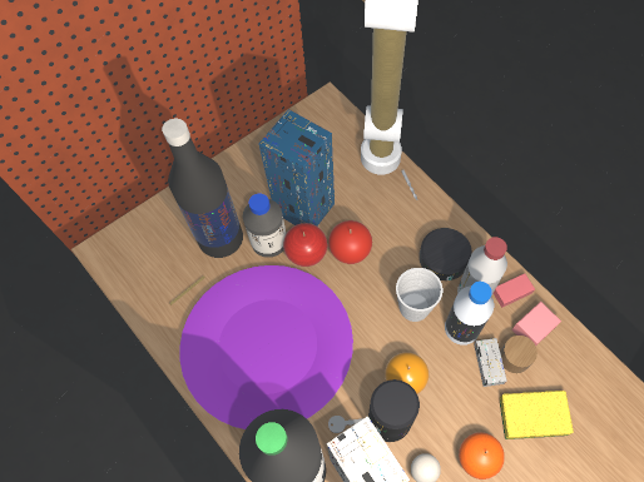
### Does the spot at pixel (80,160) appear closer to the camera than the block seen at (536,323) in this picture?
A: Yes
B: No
B: No

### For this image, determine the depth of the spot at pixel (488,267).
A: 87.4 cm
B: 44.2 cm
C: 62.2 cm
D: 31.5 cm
A: 87.4 cm

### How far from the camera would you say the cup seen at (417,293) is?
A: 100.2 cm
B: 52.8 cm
A: 100.2 cm

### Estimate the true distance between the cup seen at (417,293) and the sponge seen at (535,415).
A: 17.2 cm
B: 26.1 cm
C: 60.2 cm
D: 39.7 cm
B: 26.1 cm

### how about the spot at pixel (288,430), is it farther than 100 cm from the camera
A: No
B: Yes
A: No

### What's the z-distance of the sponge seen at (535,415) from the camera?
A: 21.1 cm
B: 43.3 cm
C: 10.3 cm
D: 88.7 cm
D: 88.7 cm

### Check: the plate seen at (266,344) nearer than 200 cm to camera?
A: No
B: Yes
B: Yes

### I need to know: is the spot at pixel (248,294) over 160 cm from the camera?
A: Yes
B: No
B: No

